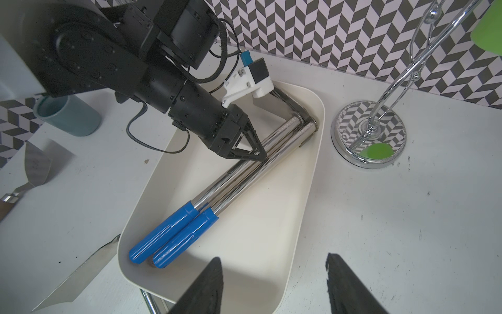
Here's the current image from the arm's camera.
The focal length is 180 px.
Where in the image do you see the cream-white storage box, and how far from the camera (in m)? (258, 230), 0.32 metres
